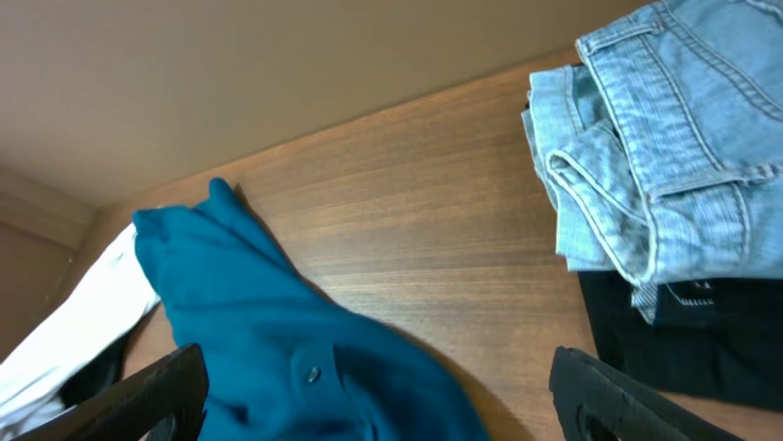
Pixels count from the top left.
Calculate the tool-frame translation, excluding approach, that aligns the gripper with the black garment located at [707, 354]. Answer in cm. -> right by 18.3 centimetres; down by 9.3 centimetres
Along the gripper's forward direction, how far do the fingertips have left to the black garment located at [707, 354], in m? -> 0.103 metres
